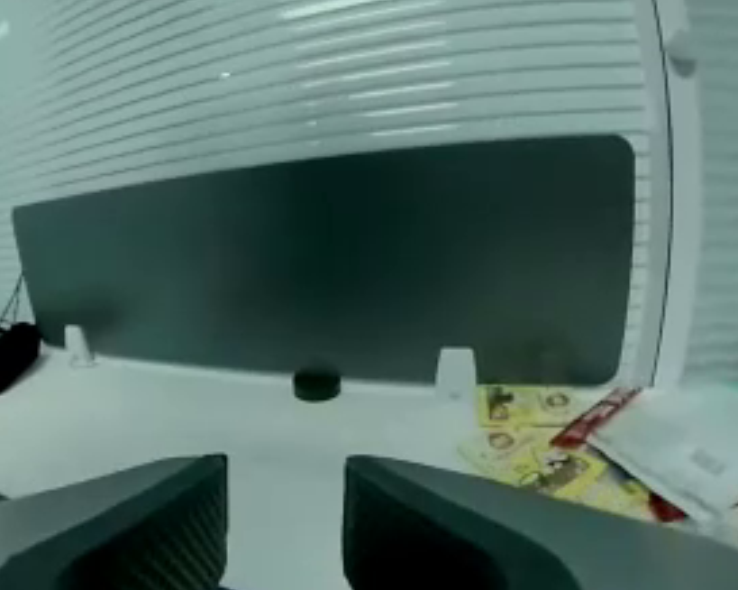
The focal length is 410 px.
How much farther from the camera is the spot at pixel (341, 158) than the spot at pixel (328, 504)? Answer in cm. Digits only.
7.6
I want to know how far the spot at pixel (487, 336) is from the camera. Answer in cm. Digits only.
39.6
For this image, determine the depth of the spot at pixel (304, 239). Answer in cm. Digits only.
39.9
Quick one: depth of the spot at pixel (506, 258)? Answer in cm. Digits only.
36.9
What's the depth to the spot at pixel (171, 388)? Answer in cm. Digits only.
45.5
